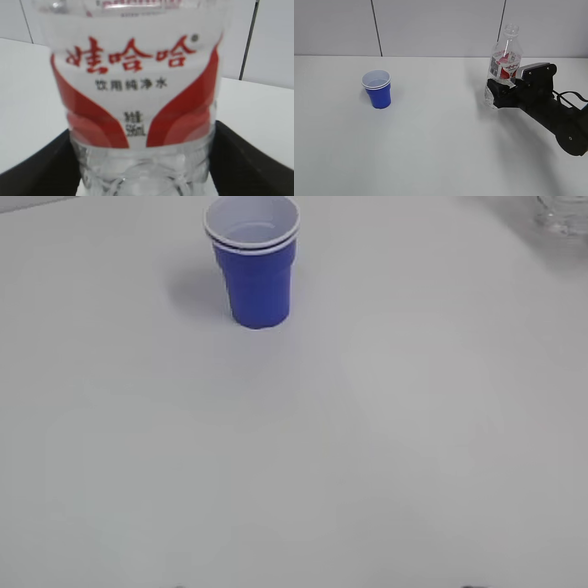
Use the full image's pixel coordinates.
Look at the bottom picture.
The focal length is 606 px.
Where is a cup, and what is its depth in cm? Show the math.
Location: (252, 265)
Opposite edges: (217, 262), (293, 262)
Span in the image = 293 - 217 = 76 px
Real span: about 5.7 cm
Distance from the camera = focal length * real span / span in the image = 606 * 5.7 / 76 = 45.5 cm
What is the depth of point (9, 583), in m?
0.378
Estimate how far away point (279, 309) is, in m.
0.500
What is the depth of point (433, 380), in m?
0.476
